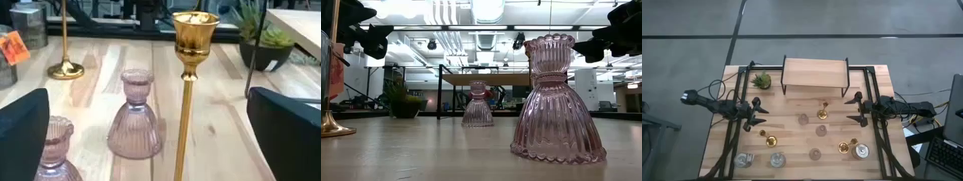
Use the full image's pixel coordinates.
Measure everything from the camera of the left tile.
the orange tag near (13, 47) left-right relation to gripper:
left
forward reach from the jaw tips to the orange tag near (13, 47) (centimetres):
36
